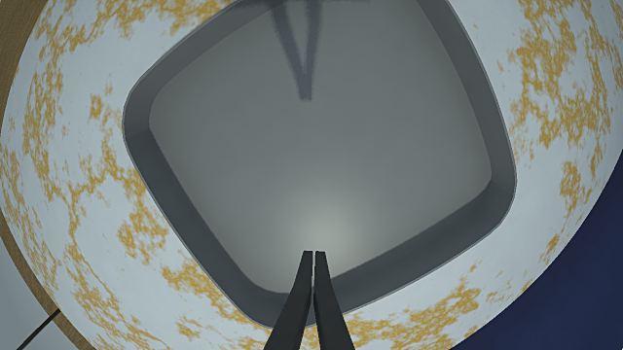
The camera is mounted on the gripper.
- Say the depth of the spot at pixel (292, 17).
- about 7.3 inches
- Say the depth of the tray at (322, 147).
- about 8.4 inches
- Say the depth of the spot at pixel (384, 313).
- about 10.4 inches
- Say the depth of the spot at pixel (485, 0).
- about 6.7 inches
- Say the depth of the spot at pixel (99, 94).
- about 8.0 inches
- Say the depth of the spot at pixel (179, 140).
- about 8.4 inches
